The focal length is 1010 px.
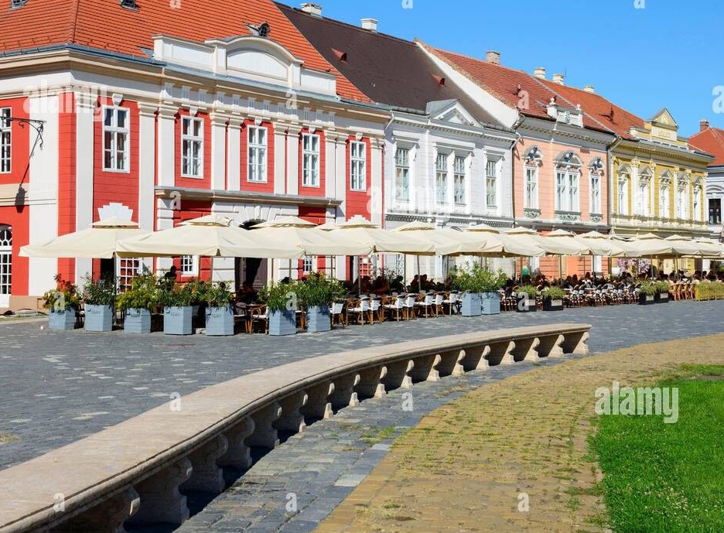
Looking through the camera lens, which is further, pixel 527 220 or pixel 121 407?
pixel 527 220

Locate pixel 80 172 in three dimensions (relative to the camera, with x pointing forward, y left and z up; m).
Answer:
(28.00, 7.75, 2.58)

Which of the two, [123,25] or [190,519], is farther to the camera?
[123,25]

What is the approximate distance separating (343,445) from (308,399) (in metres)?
1.44

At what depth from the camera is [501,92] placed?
47.7 m

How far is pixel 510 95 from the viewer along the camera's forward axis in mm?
48001

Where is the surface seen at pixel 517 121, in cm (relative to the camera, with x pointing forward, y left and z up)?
(4505, -701, 654)

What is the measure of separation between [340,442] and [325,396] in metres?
1.36

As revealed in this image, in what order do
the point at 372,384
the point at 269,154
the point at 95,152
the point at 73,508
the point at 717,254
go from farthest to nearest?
1. the point at 717,254
2. the point at 269,154
3. the point at 95,152
4. the point at 372,384
5. the point at 73,508

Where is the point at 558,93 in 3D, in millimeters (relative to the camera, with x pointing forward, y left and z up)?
(52920, -10484, 9188)

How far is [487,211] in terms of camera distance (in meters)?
43.8

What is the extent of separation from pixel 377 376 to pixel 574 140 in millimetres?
39210

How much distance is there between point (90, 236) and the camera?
915 inches

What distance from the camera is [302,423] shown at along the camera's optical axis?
9.99m

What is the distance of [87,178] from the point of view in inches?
1111

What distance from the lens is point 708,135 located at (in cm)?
7455

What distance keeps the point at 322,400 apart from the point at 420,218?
29.7 metres

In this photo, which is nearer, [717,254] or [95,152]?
[95,152]

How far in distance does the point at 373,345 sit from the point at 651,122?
42.8 meters

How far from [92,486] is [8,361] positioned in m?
11.3

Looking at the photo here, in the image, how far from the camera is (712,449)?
8228 mm

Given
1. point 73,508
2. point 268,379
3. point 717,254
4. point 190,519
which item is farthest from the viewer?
point 717,254

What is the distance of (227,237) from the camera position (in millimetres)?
22276
